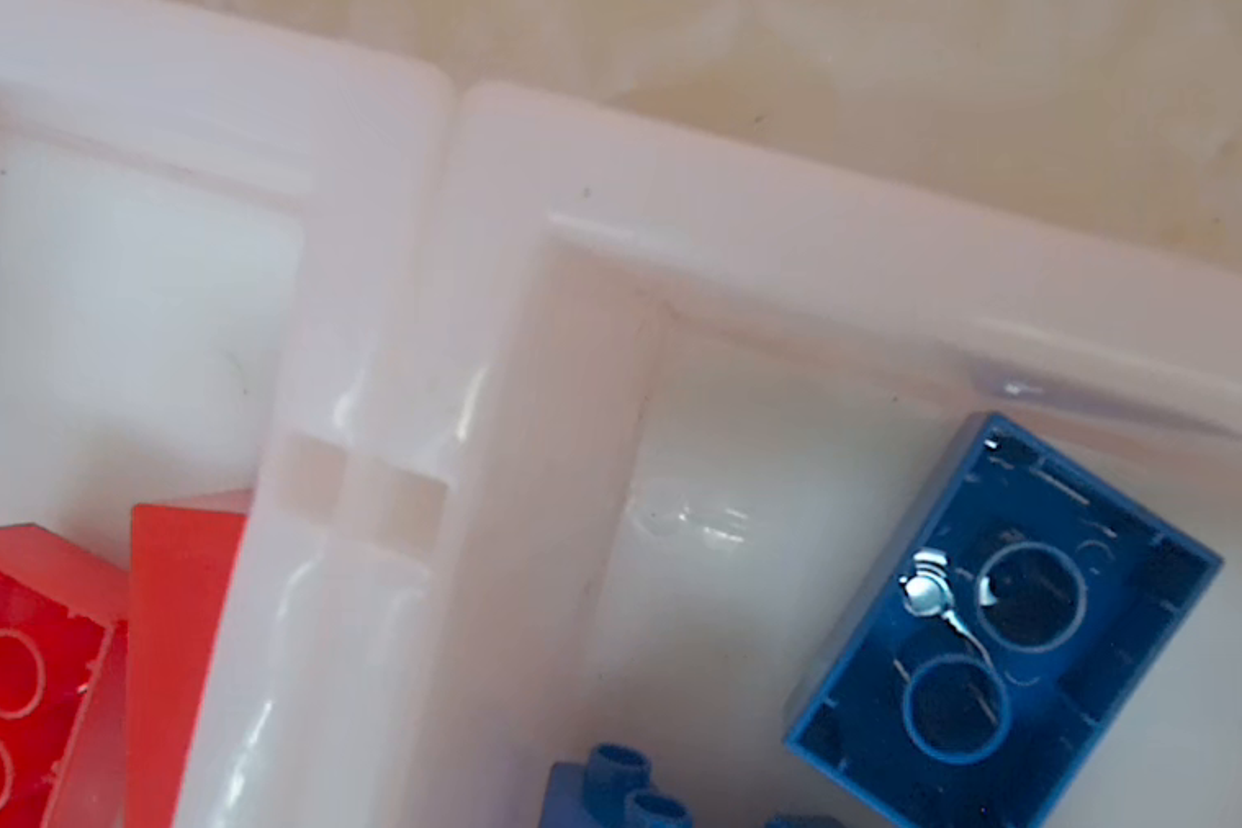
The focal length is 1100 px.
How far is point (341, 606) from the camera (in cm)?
9.8
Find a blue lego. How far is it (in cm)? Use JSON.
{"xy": [1035, 591], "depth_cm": 14.1}
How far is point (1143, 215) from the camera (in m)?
0.155
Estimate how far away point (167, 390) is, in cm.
18.5
